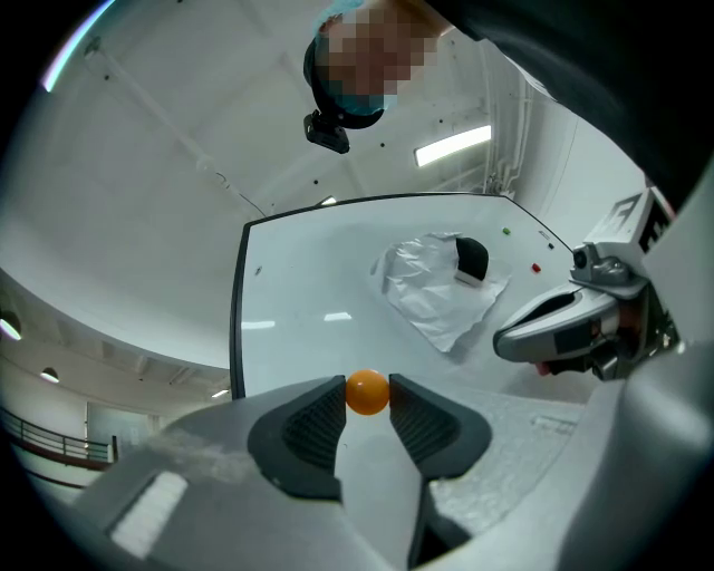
The point at <399, 334> or the small round orange magnet at <367, 392>: which one is nearer the camera? Return JSON.
=> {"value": "small round orange magnet at <367, 392>"}
The point at <472, 361> or the point at <453, 158>: which one is nearer the camera? Return JSON.
=> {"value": "point at <472, 361>"}
The point at <480, 161> or the point at <209, 214>: which one is nearer the camera? Return JSON.
=> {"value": "point at <209, 214>"}
How much distance lies between the point at <399, 334> and the small round orange magnet at <367, 392>, point to point, in centimetres? Return JSON.
=> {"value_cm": 14}
The point at <214, 341> is how far from the camera, in centimetres? Return JSON.
=> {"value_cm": 234}
